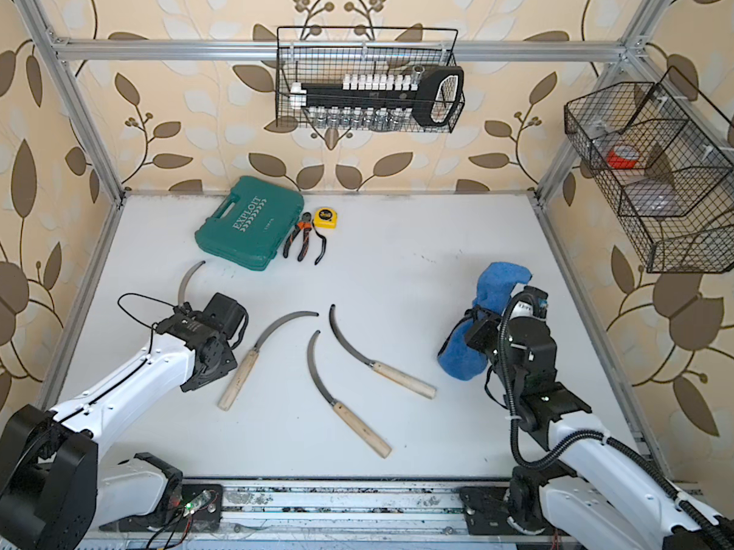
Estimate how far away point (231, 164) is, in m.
1.19
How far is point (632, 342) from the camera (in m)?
0.94
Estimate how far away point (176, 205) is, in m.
1.22
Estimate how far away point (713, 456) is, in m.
0.76
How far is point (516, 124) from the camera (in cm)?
109.6
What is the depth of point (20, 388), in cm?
87.2
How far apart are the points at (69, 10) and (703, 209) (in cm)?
120.1
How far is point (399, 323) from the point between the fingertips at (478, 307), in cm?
17.3
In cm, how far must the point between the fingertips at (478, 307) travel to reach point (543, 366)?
22.8
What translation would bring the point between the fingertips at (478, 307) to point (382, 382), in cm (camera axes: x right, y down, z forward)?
-18.0, 15.5, 3.1
